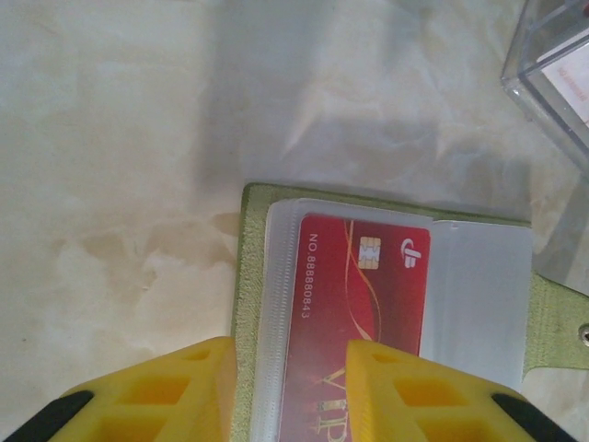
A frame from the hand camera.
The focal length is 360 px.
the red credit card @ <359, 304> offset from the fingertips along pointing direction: 3.0 centimetres
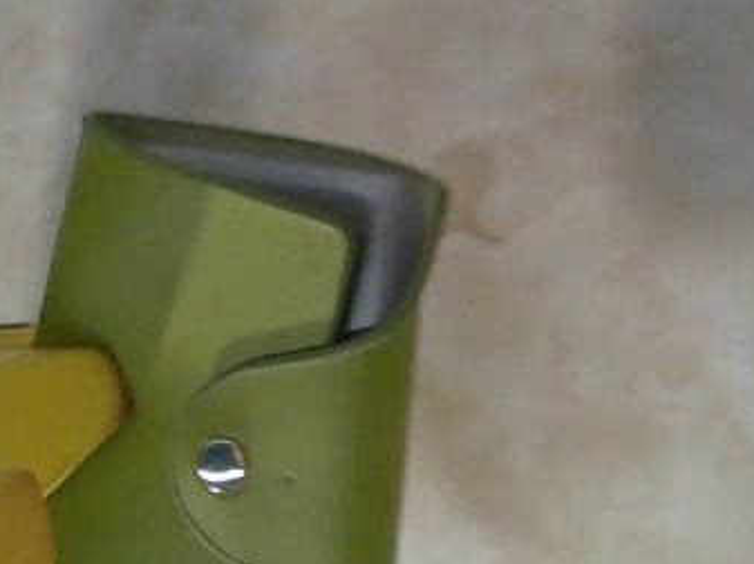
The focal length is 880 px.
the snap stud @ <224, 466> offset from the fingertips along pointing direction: 5.3 centimetres
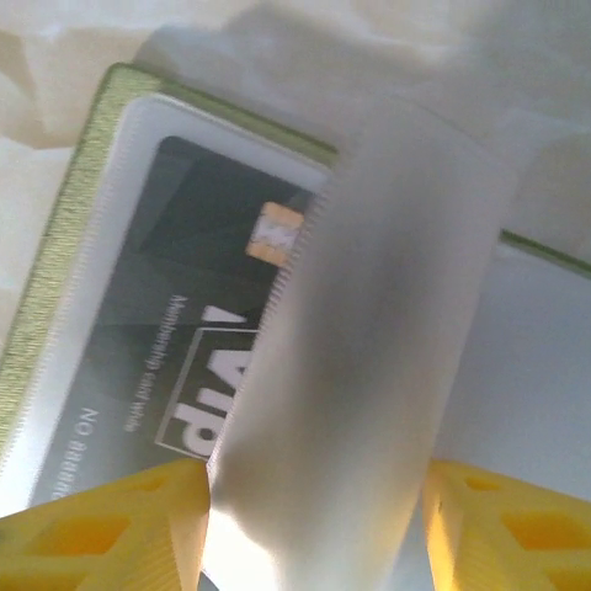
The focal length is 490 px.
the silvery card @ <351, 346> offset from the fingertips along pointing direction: 1.1 centimetres
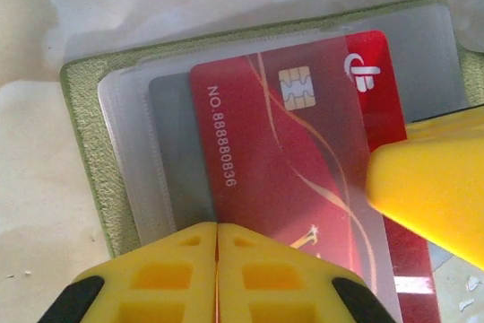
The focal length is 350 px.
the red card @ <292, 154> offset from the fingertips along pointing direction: 0.7 centimetres
